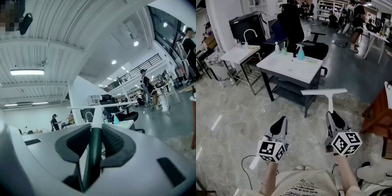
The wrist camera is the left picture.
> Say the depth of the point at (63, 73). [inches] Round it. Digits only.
83
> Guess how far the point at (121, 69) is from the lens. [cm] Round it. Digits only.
587
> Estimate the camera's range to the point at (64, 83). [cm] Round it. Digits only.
267
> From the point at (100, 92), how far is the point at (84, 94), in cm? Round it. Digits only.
160
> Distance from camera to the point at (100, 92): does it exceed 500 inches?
No
